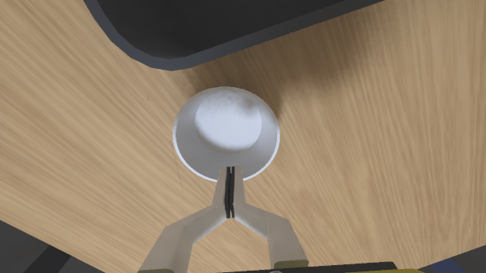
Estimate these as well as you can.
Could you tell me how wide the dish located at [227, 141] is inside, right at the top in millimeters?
76 millimeters.

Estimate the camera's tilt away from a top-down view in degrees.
25°.

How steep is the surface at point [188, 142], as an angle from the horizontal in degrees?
77°.

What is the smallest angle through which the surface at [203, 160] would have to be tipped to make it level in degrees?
77°.

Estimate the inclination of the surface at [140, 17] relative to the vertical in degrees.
0°.

